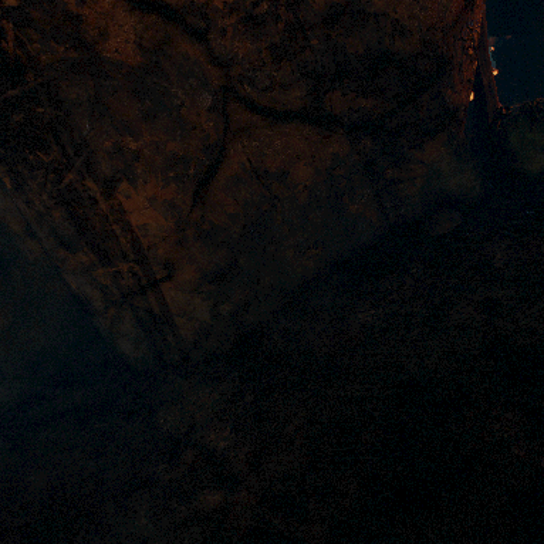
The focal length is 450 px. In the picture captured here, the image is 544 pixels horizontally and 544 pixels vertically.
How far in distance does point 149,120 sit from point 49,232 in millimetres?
1202

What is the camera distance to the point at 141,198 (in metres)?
3.58

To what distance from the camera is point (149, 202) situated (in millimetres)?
3612

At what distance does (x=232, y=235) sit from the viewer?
12.7 feet

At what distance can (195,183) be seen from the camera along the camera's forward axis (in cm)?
377

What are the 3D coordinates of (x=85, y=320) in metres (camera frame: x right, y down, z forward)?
(-2.11, 0.57, 5.22)

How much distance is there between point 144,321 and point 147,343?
276mm

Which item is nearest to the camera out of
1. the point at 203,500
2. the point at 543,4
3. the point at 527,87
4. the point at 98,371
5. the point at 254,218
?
the point at 203,500

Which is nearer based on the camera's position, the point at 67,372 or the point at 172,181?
the point at 172,181

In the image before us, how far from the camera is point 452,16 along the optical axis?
153 inches

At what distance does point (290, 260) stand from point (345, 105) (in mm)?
1433

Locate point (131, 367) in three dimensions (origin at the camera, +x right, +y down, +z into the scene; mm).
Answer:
(-1397, 966, 4516)

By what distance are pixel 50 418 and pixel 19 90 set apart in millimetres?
2763

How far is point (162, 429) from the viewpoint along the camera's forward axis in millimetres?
3444

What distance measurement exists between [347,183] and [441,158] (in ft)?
3.49

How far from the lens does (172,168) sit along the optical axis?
3.67 m

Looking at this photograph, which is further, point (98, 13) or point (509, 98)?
point (509, 98)

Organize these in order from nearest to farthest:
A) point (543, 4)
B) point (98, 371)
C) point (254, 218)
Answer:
point (254, 218) < point (98, 371) < point (543, 4)

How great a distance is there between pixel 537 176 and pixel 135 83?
153 inches

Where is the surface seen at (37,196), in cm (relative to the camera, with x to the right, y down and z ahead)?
(-177, -55, 356)

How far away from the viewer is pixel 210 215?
12.6ft

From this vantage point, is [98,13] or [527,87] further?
[527,87]

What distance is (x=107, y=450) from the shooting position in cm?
340
